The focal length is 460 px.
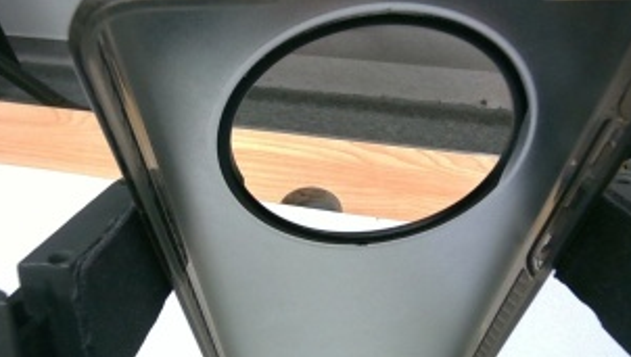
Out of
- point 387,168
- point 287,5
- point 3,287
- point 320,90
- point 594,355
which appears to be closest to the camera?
point 287,5

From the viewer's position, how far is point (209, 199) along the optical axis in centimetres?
7.4

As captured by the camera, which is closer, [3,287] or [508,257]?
[508,257]

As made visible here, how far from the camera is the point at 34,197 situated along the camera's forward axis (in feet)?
1.142

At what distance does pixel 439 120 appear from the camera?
1437mm

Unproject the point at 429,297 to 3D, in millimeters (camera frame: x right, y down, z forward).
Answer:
(24, 25, 94)

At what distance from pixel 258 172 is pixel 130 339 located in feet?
1.007

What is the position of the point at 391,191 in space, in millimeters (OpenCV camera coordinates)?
(61, 10, 363)

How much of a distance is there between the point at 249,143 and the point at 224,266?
0.332 meters

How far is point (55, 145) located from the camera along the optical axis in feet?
1.354

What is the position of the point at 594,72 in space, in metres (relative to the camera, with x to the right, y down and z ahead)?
(0.037, -0.014, 0.059)

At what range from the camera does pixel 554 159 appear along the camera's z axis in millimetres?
69

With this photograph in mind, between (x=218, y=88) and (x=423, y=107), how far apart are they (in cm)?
147.7

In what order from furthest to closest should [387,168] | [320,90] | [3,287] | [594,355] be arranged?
[320,90], [387,168], [3,287], [594,355]

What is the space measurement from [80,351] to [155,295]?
0.020 metres

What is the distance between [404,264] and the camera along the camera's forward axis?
87 millimetres

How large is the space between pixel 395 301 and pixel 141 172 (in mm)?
57

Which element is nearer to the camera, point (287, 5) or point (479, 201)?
point (287, 5)

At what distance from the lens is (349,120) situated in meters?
1.448

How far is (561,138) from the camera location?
2.63 inches

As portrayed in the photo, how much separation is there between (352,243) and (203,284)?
0.099 feet

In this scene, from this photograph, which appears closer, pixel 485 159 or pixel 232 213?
pixel 232 213

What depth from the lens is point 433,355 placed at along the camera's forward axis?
0.118 metres
